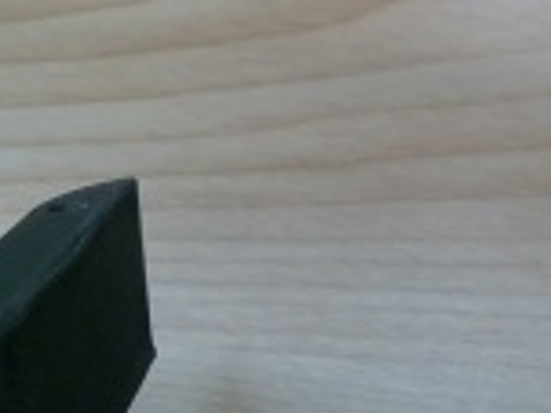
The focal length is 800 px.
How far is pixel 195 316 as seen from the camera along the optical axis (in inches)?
4.96

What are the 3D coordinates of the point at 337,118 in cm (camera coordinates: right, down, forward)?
(1.1, -1.6, 14.0)

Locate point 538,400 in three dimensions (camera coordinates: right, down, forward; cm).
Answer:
(3.8, 2.8, 11.1)

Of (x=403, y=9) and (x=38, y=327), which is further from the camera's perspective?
(x=403, y=9)

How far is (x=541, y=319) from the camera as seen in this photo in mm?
117

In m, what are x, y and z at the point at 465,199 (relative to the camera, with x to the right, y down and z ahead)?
(0.032, -0.001, 0.129)

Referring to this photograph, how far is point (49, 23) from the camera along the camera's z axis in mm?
161

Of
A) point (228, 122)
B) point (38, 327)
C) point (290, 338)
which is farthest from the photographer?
point (228, 122)

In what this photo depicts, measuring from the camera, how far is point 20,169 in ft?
0.474

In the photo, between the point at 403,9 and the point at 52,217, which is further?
the point at 403,9

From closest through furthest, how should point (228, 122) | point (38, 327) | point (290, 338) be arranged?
point (38, 327)
point (290, 338)
point (228, 122)

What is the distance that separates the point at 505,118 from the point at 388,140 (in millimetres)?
21

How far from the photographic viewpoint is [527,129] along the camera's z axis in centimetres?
13.3

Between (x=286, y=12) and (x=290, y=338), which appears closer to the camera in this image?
(x=290, y=338)

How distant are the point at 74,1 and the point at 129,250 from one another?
0.287ft

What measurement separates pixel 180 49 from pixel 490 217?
0.067 metres

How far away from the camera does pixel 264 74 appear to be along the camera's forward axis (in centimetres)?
14.7

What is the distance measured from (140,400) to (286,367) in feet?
0.071

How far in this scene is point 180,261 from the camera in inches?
5.15

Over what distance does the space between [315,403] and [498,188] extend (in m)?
0.046

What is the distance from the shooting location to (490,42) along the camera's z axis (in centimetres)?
14.3

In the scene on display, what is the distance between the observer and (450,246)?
0.410ft
